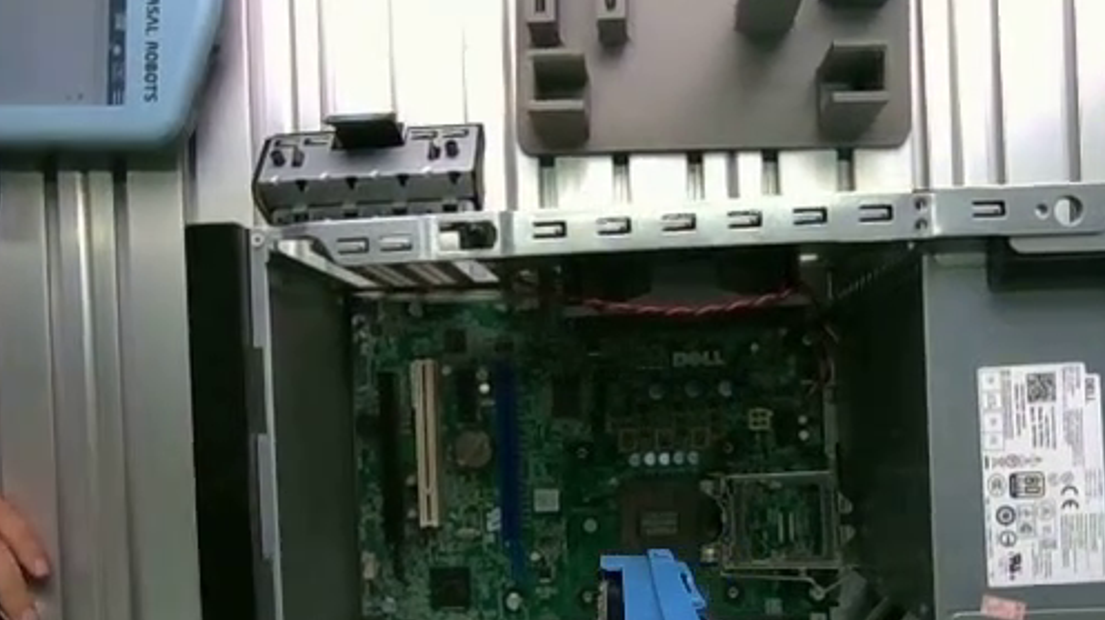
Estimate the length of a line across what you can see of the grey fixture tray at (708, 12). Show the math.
Real size ~ 20.4 cm
Edge pixels: (519, 14), (908, 14)
Size in the image = 908 - 519 = 389 px
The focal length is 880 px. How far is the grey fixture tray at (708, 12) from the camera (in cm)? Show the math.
Distance = focal length * real size / size in the image = 880 * 20.4 / 389 = 46.1 cm
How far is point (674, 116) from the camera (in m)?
0.46
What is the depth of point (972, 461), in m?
0.31
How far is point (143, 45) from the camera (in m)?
0.45
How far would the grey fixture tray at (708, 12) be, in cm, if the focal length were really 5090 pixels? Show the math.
Distance = focal length * real size / size in the image = 5090 * 20.4 / 389 = 266.9 cm
